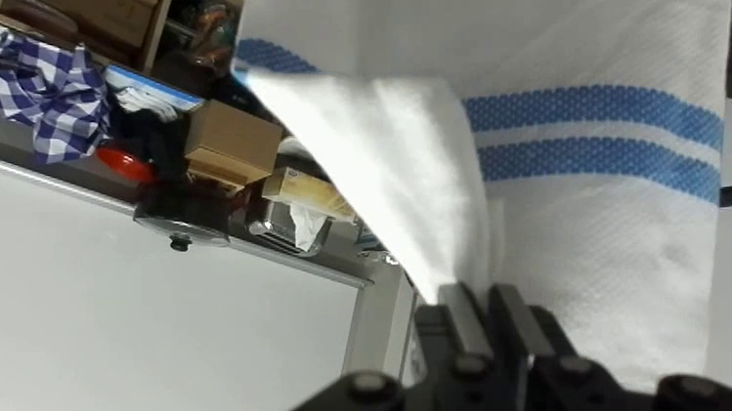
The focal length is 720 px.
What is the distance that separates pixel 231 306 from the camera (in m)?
2.184

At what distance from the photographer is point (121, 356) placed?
2001mm

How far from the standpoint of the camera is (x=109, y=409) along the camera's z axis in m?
1.966

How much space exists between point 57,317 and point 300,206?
0.734m

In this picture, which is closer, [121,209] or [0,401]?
[0,401]

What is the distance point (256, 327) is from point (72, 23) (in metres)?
1.013

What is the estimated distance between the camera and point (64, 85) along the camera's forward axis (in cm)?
174.7

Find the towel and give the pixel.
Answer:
[568, 7]

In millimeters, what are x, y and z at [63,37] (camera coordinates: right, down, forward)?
(-760, -421, 1810)

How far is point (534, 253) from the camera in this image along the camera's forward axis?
0.638ft

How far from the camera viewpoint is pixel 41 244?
6.342 ft

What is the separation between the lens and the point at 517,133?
205 millimetres

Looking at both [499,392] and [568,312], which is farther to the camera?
[568,312]

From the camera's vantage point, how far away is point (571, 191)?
0.198 metres

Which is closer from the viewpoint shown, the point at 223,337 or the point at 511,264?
the point at 511,264

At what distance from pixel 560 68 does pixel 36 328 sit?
77.73 inches

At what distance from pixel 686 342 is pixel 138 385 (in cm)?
202.1

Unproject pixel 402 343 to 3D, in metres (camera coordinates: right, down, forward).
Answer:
(0.117, 0.448, 2.303)
